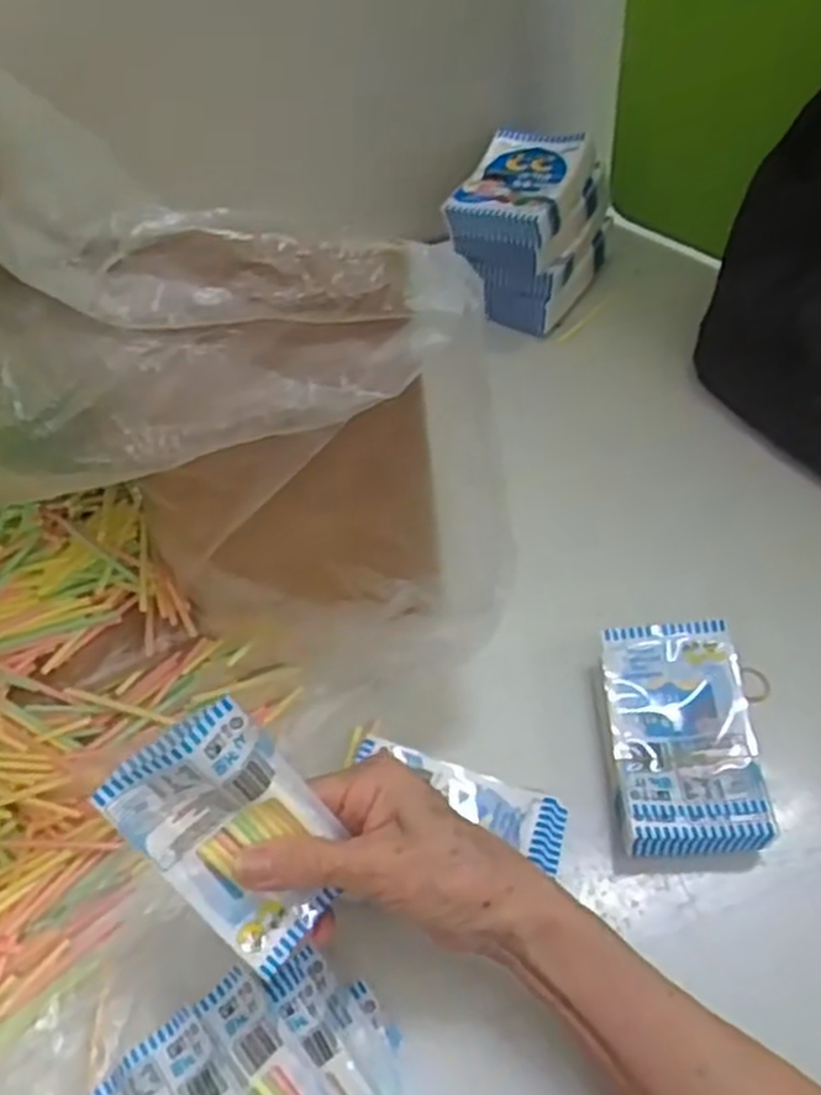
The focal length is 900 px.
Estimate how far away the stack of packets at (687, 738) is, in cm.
46.3
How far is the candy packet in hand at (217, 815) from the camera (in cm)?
35.8
